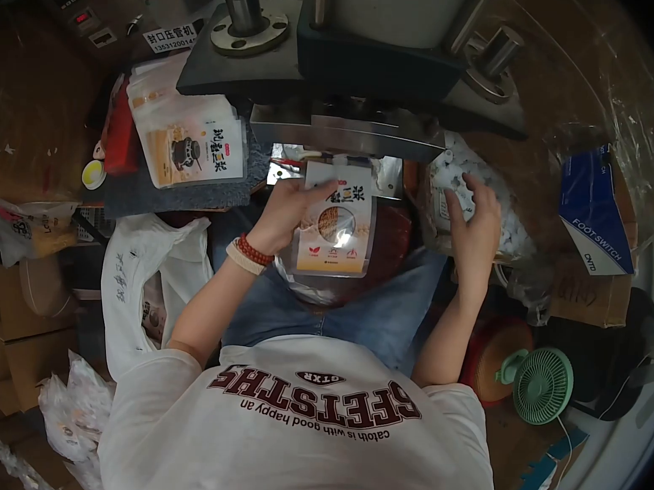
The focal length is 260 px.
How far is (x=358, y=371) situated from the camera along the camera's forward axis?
0.30 m

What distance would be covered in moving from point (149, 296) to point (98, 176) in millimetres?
324

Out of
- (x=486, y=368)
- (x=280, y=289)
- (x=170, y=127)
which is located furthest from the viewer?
(x=486, y=368)

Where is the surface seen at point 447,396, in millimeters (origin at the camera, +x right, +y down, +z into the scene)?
(170, 205, 286)

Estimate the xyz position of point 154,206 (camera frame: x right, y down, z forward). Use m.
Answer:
(-0.292, -0.068, 0.368)

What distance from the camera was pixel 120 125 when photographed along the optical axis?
31.9cm

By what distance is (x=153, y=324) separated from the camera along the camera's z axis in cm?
58.2

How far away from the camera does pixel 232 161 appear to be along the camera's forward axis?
0.38 metres

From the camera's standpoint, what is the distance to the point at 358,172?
1.135 feet

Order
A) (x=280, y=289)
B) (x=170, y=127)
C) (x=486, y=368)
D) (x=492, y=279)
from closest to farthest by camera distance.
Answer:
1. (x=170, y=127)
2. (x=280, y=289)
3. (x=486, y=368)
4. (x=492, y=279)

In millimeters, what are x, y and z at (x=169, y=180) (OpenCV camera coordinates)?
(-259, -111, 365)

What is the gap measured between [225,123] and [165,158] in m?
0.12

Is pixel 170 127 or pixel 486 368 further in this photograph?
pixel 486 368

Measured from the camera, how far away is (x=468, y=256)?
0.856ft

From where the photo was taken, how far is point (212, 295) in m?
0.31

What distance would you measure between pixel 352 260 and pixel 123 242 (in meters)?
0.44

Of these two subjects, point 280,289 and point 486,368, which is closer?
point 280,289

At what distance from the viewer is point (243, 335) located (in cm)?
49.0

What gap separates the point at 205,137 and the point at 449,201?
370mm

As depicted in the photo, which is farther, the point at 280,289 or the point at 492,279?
the point at 492,279

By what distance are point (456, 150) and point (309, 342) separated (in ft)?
1.27

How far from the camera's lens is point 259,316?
496 millimetres

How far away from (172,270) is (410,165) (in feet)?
1.90
